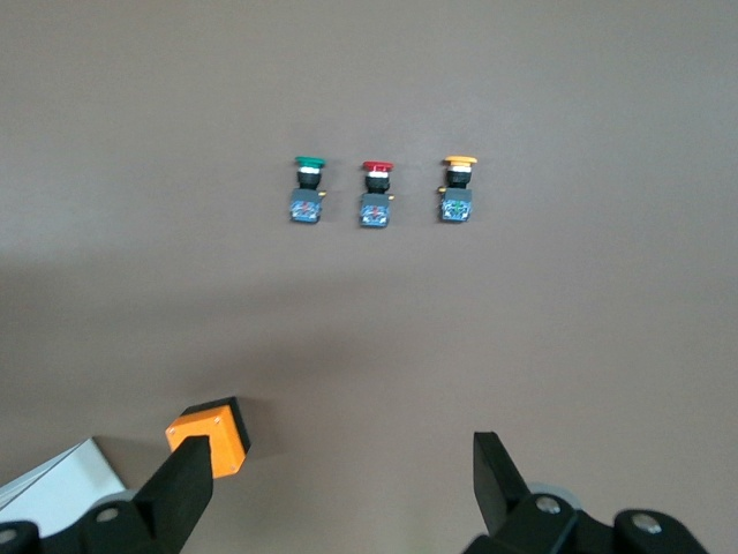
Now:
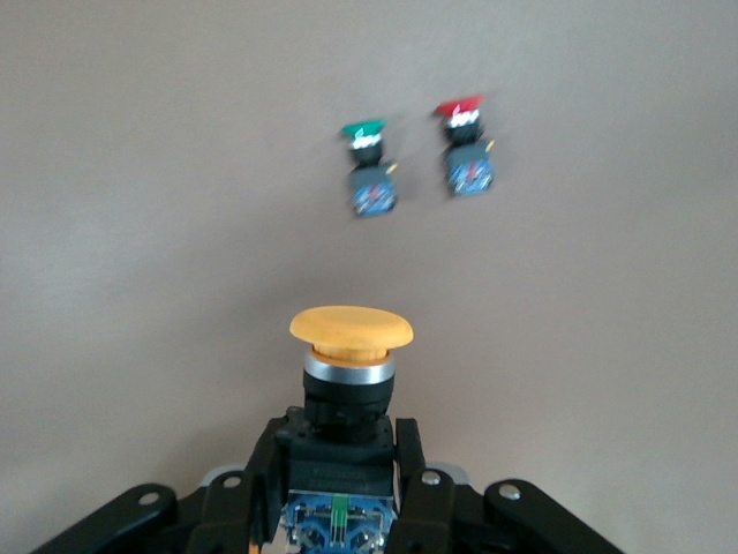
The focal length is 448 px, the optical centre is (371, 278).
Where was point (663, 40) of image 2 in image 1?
[518, 166]
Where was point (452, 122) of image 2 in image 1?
[370, 176]
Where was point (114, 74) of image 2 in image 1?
[149, 73]
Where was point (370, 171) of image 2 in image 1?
[307, 191]
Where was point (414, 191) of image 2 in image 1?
[335, 215]
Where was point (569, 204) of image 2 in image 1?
[439, 256]
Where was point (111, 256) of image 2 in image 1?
[97, 197]
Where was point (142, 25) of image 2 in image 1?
[180, 49]
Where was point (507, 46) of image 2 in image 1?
[420, 139]
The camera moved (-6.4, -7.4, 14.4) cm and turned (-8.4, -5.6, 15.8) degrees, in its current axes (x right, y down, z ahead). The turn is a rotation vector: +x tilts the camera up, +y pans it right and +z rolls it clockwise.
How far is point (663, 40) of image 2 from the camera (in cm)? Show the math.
In image 1: (518, 166)
Lens distortion: small
With the camera's turn undone = (518, 166) rotated by (8.4, 5.6, -15.8) degrees = (528, 42)
Parallax in x = 528 - 663 = -135 px
Pixels from centre = 528 - 371 = 157 px
Depth = (focal length * move right - pixels from centre * move ahead) / parallax = (448 * (-6.4) - 157 * 14.4) / (-135) = (-2867.2 - 2260.8) / (-135) = -5128 / (-135) = 38.0 cm
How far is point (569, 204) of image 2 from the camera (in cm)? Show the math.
In image 1: (439, 256)
Lens distortion: small
With the camera's turn undone = (439, 256) rotated by (8.4, 5.6, -15.8) degrees = (468, 164)
Parallax in x = 468 - 569 = -101 px
Pixels from centre = 468 - 371 = 97 px
Depth = (focal length * move right - pixels from centre * move ahead) / parallax = (448 * (-6.4) - 97 * 14.4) / (-101) = (-2867.2 - 1396.8) / (-101) = -4264 / (-101) = 42.2 cm
